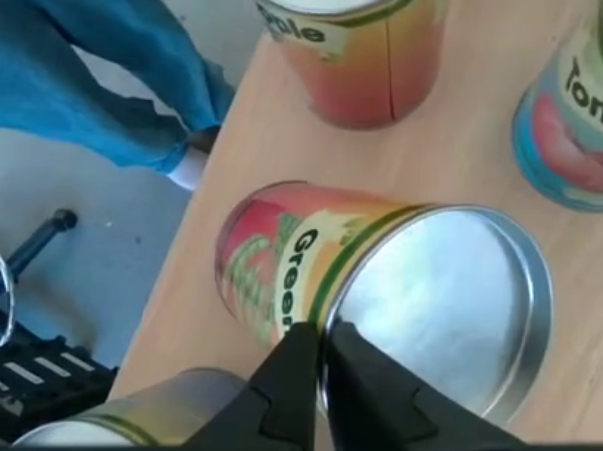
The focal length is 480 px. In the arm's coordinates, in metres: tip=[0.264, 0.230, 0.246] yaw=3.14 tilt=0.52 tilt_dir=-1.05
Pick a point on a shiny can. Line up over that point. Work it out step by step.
Shiny can: pixel (425, 272)
Spot straight below the gripper: (374, 326)
Offset right in the picture ≈ 0.021 m
Offset up in the picture ≈ 0.017 m
Picture right, in the arm's axes = (cos(yaw), sin(yaw)) = (cos(3.14), sin(3.14)) = (-1.000, 0.002)
Picture up, in the arm's axes = (-sin(yaw), cos(yaw)) = (-0.002, -1.000)
Move = offset right × picture right + offset up × picture up = 0.021 × (-1.000, 0.002) + 0.017 × (-0.002, -1.000) = (-0.021, -0.017) m
Goal = tip + move = (0.264, 0.230) + (-0.021, -0.017) = (0.243, 0.213) m
Length of the move = √((-0.021)² + (-0.017)²) = 0.027 m
Lined up before the move (within 0.02 m)? 0.027 ≥ 0.02, so no
